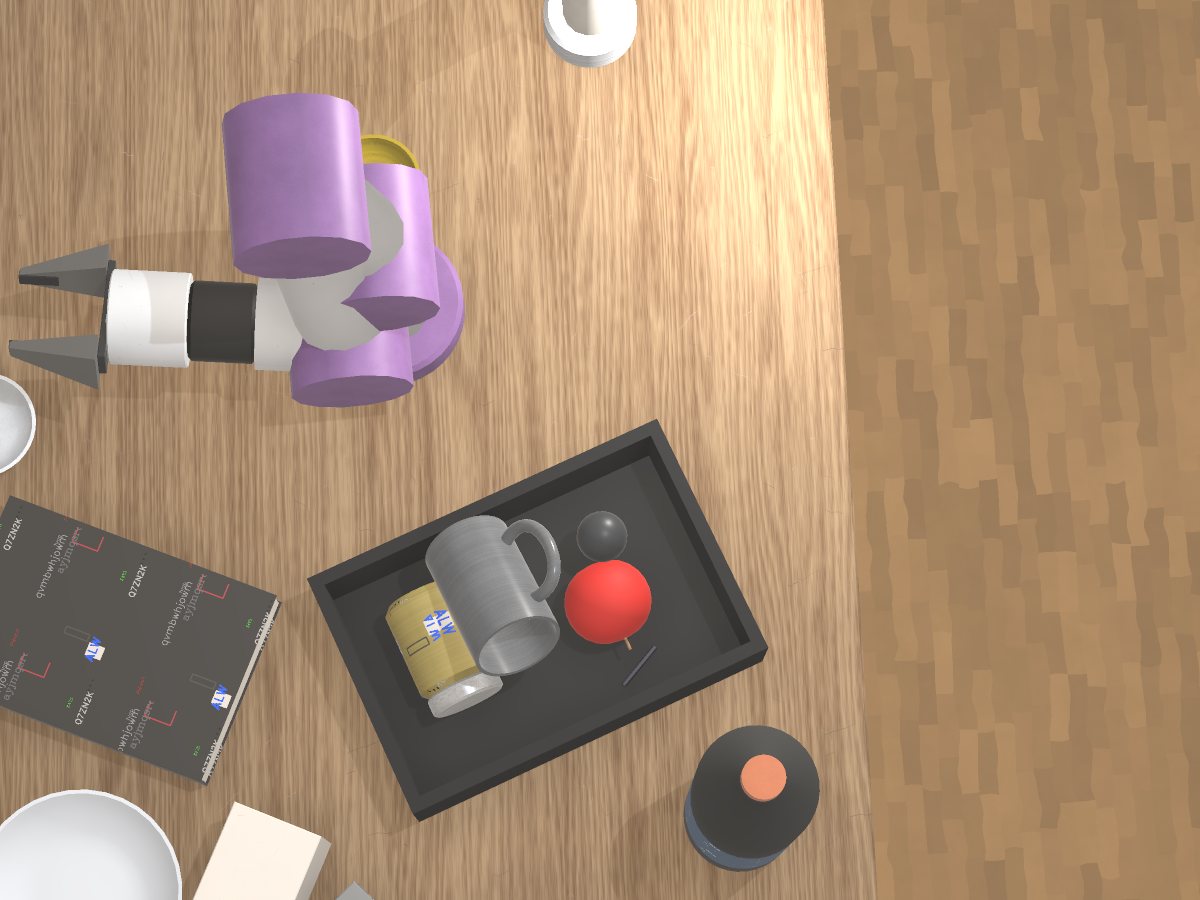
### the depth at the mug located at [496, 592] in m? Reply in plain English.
Maybe 1.95 m.

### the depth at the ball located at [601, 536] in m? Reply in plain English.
Maybe 2.02 m.

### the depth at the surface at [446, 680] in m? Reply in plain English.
Maybe 2.01 m.

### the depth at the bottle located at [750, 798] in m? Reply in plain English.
Maybe 1.76 m.

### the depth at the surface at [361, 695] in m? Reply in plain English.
Maybe 1.99 m.

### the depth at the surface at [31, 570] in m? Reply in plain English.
Maybe 2.06 m.

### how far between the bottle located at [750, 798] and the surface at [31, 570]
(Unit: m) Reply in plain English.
Roughly 0.64 m.

